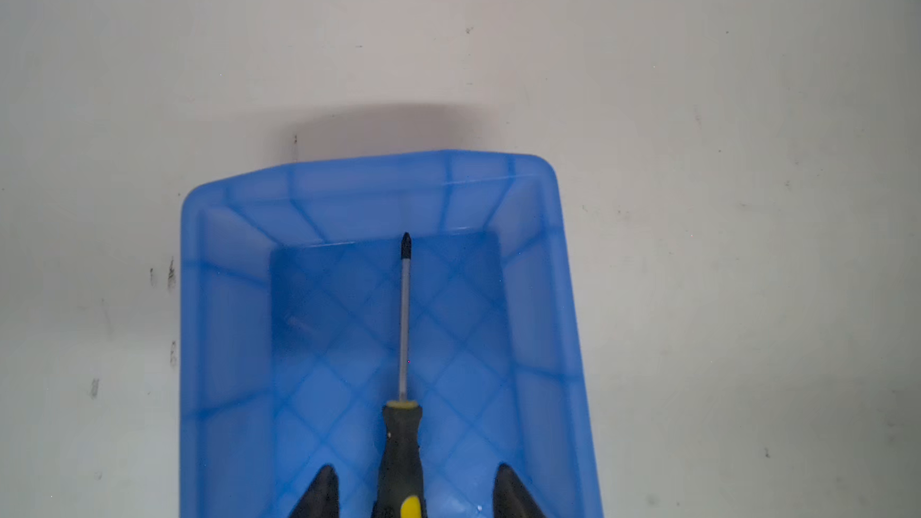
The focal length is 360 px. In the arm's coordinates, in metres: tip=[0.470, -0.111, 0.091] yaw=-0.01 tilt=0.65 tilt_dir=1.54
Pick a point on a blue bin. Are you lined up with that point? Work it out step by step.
Blue bin: pixel (226, 308)
Spot straight below the gripper: (407, 433)
Error right in the image ≈ -0.068 m
Error up in the image ≈ 0.047 m
Image right, in the arm's axes = (cos(yaw), sin(yaw)) = (cos(-0.01), sin(-0.01)) = (1.000, -0.010)
Image up, in the arm's axes = (-sin(yaw), cos(yaw)) = (0.010, 1.000)
Move = error right × image right + error up × image up = -0.068 × (1.000, -0.010) + 0.047 × (0.010, 1.000) = (-0.068, 0.048) m
New position = tip + move = (0.470, -0.111) + (-0.068, 0.048) = (0.402, -0.063) m
Length of the move = √((-0.068)² + 0.048²) = 0.083 m
Lined up (within 0.02 m)? 0.083 ≥ 0.02, so no
